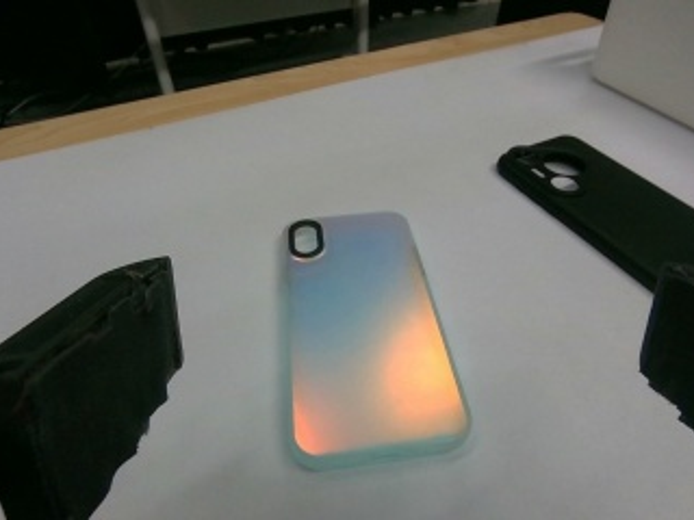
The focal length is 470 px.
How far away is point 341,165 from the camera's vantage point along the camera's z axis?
0.337 metres

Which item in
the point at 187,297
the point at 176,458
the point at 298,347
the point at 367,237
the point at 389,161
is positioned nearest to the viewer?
the point at 176,458

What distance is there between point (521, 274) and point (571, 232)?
0.053 metres

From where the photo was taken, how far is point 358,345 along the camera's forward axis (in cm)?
22.6

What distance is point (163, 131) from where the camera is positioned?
14.67 inches

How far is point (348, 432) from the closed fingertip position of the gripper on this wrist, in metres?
0.105

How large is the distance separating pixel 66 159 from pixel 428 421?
31.1cm

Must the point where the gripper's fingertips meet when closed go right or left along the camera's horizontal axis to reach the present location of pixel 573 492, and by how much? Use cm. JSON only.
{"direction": "right", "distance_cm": 7.3}

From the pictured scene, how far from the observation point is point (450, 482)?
0.181 metres

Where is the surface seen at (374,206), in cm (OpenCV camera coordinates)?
(1.8, -3.4, 30.3)

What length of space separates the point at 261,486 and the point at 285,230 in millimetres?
149

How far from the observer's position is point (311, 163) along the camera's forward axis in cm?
33.9

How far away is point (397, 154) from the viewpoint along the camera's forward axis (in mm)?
348

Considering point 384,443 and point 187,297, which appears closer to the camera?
point 384,443

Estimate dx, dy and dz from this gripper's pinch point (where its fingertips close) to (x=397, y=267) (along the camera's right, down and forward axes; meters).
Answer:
(0.014, -0.003, 0.146)

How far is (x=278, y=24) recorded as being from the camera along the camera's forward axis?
1.750 meters

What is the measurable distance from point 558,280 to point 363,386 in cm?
12.7

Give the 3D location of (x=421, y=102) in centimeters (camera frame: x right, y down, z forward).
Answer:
(6.5, -13.7, 40.6)

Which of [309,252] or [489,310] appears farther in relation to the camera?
[309,252]

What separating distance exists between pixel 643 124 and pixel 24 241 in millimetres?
458

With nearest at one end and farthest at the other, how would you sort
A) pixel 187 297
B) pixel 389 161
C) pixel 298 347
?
pixel 298 347 < pixel 187 297 < pixel 389 161

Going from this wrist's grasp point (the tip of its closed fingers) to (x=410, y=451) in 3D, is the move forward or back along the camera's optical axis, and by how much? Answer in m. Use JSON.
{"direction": "forward", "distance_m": 0.076}

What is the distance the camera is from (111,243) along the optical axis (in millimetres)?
280

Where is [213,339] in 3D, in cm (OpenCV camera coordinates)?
(-6.4, 3.8, 23.1)

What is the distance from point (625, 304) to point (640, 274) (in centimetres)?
2.3

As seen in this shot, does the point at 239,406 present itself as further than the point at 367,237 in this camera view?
No

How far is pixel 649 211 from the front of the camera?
285mm
